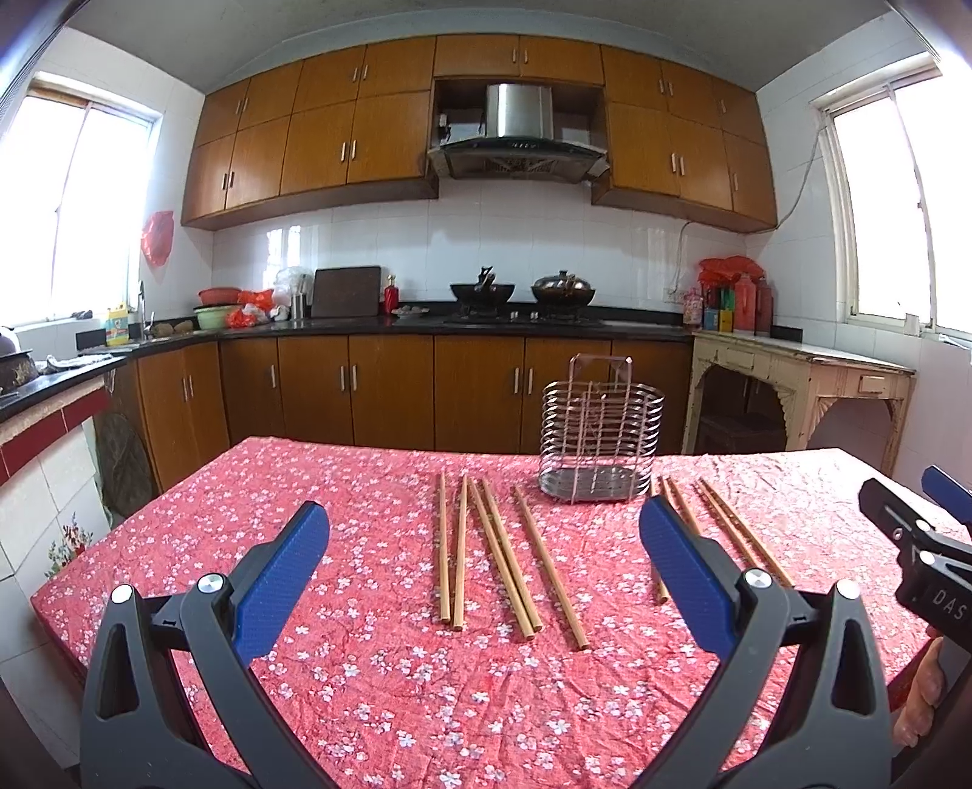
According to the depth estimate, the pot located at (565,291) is 1.662 meters from the camera.
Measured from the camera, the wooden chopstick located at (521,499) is 0.429 meters away.
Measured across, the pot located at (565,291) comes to 0.258 meters.
